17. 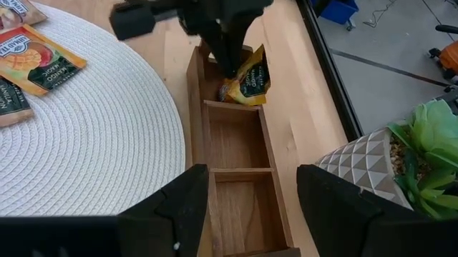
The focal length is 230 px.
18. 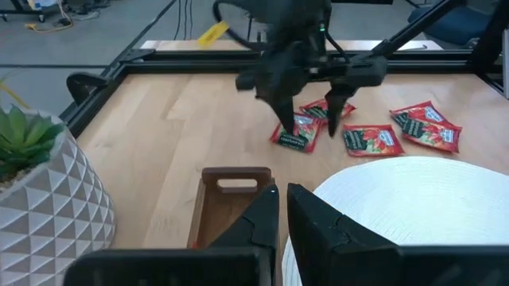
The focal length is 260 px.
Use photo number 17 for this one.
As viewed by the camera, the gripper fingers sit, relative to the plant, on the left.
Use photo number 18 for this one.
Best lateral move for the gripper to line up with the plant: left.
